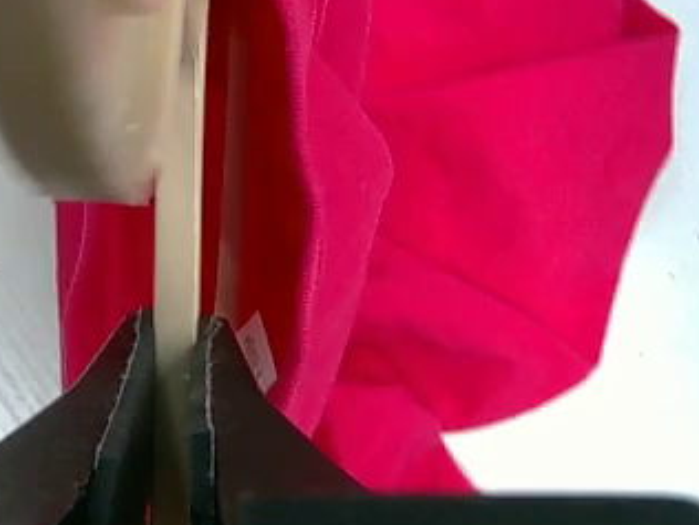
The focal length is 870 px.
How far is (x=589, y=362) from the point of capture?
0.39 meters

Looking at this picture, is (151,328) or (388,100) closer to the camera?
(151,328)

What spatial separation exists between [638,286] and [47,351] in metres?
0.25

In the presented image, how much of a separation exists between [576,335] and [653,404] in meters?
0.05

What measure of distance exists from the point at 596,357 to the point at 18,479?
0.34 metres

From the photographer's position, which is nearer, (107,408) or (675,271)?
(107,408)

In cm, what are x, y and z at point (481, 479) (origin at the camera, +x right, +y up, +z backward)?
(5.3, -9.0, -37.7)

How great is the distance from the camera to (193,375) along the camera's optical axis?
0.11m

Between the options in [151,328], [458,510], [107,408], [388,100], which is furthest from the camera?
[388,100]

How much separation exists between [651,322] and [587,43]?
12.3cm

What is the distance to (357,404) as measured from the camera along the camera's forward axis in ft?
1.15

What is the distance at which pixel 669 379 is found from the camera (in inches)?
15.63

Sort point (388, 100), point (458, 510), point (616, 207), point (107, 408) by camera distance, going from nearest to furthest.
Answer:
point (458, 510)
point (107, 408)
point (388, 100)
point (616, 207)

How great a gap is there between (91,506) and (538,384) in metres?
0.33

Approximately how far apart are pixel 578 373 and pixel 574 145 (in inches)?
3.76

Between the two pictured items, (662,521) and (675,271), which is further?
(675,271)

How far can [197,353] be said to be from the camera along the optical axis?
0.387ft

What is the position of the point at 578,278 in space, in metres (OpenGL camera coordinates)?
(0.094, -0.006, -0.380)

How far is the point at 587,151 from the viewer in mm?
381

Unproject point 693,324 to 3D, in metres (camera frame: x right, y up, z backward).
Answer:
(0.147, -0.026, -0.401)

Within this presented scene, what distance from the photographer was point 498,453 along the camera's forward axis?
0.38 meters

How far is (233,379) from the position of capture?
0.11 m

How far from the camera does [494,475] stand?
37.8cm
